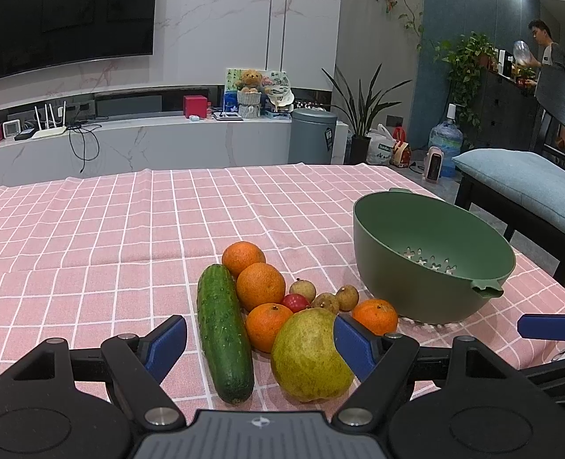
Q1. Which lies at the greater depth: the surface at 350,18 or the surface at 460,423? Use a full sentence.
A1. Of the surface at 350,18 and the surface at 460,423, the one sitting further away is the surface at 350,18.

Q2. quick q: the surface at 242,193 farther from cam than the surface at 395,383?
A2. Yes

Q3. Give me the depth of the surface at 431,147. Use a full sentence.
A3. Seen from the camera, the surface at 431,147 lies at a depth of 92.9 inches.

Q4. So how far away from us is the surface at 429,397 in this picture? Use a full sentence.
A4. Looking through the camera, the surface at 429,397 is about 2.4 inches away.

